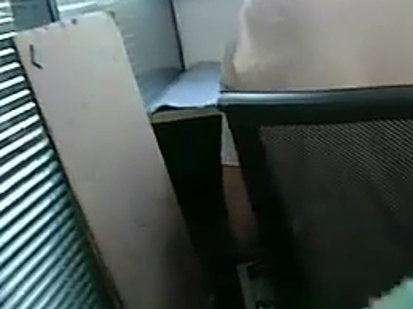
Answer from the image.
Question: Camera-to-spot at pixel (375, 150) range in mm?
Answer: approx. 718 millimeters

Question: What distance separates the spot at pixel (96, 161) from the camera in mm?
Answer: approx. 1318 millimeters

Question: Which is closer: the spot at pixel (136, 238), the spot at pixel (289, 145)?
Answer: the spot at pixel (289, 145)

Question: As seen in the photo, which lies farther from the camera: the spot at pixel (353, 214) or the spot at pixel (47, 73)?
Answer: the spot at pixel (47, 73)

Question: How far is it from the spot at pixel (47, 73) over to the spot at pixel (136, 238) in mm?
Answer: approx. 339 millimeters

